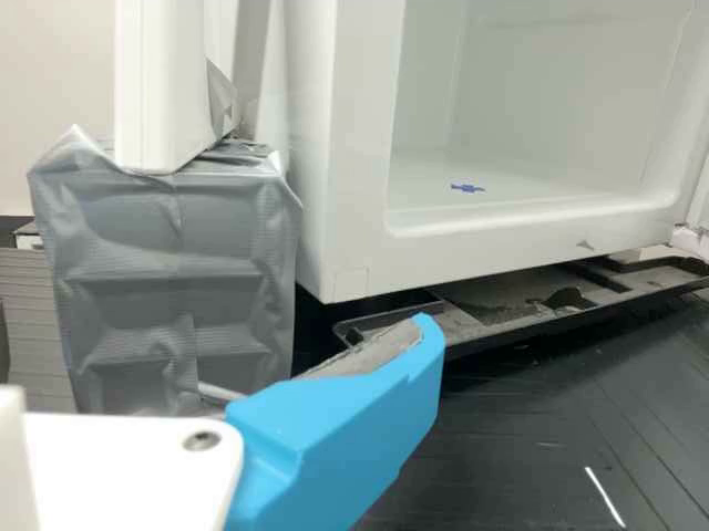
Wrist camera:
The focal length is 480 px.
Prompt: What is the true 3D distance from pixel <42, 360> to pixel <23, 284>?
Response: 11.2 centimetres

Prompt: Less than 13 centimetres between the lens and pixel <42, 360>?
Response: No

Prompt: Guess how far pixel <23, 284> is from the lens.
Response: 33.9 centimetres

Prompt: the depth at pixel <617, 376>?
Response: 26.6 centimetres

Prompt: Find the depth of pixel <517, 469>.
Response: 19.9 centimetres

